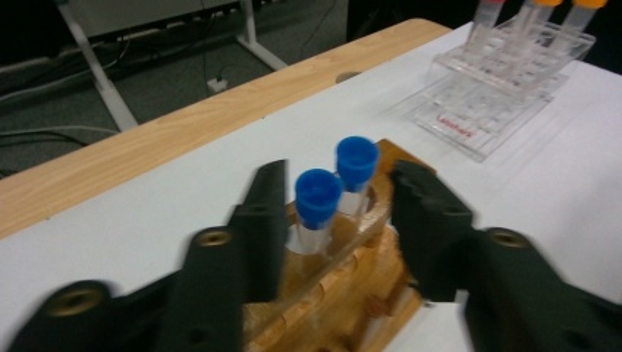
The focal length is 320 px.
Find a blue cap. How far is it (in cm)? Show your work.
Location: (319, 184)
Opposite edges: (319, 169), (319, 228)
Size in pixels = 228 - 169 = 59 px
Real size: about 1.7 cm
Depth = focal length * real size / size in pixels = 320 * 1.7 / 59 = 9.2 cm
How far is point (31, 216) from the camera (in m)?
0.268
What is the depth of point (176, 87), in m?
1.484
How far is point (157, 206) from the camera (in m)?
0.252
